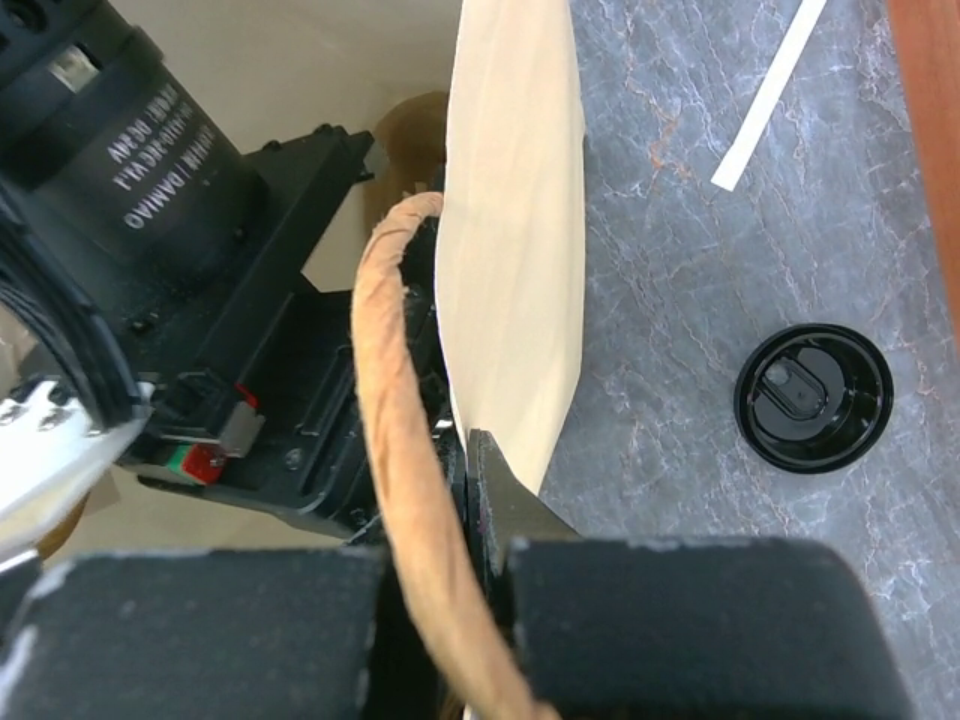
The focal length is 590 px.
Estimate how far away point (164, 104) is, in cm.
11.8
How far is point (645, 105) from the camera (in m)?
0.355
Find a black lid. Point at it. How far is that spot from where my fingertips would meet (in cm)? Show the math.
Where the fingertips would meet: at (469, 443), depth ≈ 14.9 cm
Black lid: at (815, 389), depth ≈ 35.7 cm
Ahead = object depth − fingertip depth = 35.7 − 14.9 = 20.8 cm
Right of the fingertips ≈ 20.9 cm
Down from the fingertips ≈ -0.4 cm
Distance = √(ahead² + right² + down²) = √(20.8² + 20.9² + (-0.4)²) = 29.5 cm
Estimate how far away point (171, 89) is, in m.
0.120
